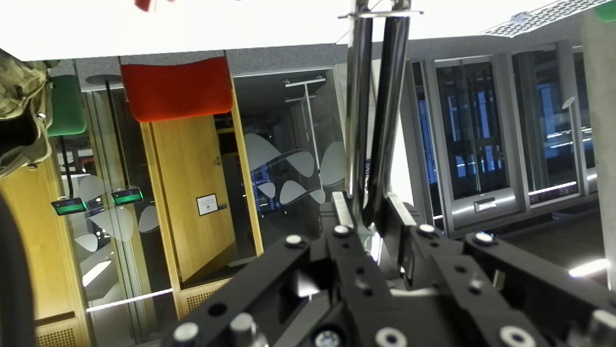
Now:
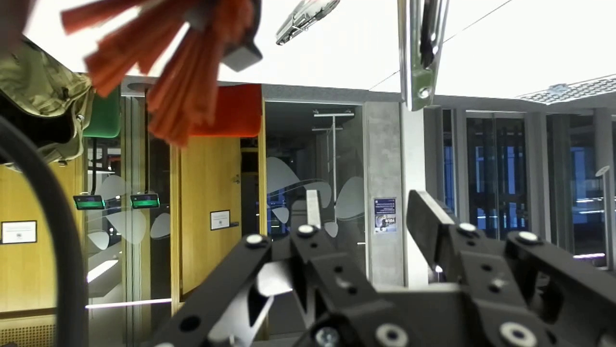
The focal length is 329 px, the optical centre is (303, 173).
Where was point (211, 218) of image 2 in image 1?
[198, 204]
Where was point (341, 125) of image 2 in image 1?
[314, 92]
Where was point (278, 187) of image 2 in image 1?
[260, 163]
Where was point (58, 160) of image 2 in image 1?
[27, 164]
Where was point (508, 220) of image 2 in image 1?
[486, 164]
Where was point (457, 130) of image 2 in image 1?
[429, 83]
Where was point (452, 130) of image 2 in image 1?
[424, 83]
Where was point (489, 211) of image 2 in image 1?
[467, 158]
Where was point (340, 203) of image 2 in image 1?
[324, 170]
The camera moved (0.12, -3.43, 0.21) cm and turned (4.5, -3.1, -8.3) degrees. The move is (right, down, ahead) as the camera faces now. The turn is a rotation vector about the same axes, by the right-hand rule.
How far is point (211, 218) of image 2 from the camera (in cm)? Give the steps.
Match in image 1: (198, 204)
Lens distortion: small
With the camera's turn undone = (198, 204) rotated by (-4.5, 3.1, 8.3) degrees = (211, 215)
Parallax in y = 215 - 218 = -3 px, too small to triangulate
Estimated depth ~ 421.0 cm
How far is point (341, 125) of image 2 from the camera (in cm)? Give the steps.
Match in image 1: (314, 92)
Lens distortion: small
With the camera's turn undone = (314, 92) rotated by (-4.5, 3.1, 8.3) degrees = (341, 122)
Parallax in y = 122 - 125 = -3 px, too small to triangulate
Estimated depth ~ 463.4 cm
